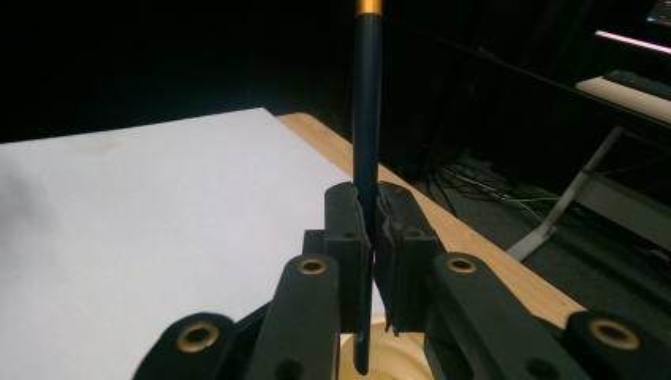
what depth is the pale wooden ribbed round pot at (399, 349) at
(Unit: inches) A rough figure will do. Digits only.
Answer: 9
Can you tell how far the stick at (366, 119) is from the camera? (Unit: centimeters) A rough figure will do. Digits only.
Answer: 10
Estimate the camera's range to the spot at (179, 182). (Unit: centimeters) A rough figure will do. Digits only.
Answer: 42
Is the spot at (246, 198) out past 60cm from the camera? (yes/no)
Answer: no
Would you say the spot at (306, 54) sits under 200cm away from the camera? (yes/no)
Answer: yes
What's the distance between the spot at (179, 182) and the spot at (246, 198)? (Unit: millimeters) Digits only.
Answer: 84
